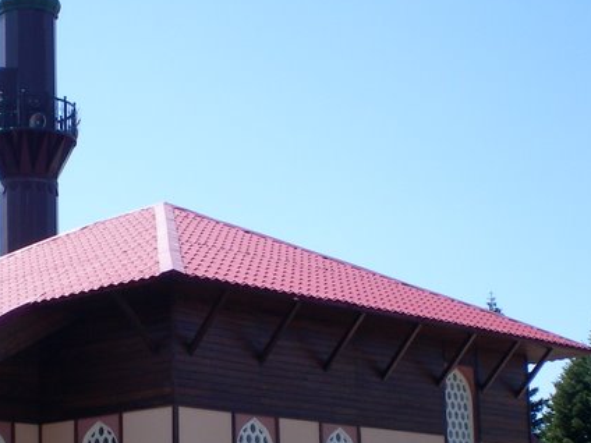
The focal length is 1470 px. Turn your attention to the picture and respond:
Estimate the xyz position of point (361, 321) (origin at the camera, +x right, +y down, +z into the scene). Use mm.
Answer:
(1057, 1606, 23886)

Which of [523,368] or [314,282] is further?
[523,368]

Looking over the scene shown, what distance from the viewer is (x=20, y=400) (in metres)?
22.7

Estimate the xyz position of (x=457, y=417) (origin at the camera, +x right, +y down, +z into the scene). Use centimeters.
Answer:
(294, 357, 2712)

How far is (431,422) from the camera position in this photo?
26.2m

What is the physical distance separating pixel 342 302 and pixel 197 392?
2716mm

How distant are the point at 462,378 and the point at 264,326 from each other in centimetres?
566

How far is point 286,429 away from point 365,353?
262 centimetres

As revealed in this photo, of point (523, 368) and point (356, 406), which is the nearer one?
point (356, 406)

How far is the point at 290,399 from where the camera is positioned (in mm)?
23335

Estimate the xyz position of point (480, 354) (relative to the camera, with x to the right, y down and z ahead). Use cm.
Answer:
(343, 250, 2799)

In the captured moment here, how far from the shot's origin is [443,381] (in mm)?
26647

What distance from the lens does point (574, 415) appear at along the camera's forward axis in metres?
48.4

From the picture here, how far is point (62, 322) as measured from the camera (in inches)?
894

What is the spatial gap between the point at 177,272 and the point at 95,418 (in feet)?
10.6

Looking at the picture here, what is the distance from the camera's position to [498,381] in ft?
93.4

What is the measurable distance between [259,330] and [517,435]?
7.67 meters

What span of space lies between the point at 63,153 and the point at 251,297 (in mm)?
17582

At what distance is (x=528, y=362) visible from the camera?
2907cm

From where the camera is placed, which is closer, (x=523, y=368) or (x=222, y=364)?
(x=222, y=364)

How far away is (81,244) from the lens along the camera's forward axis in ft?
83.0
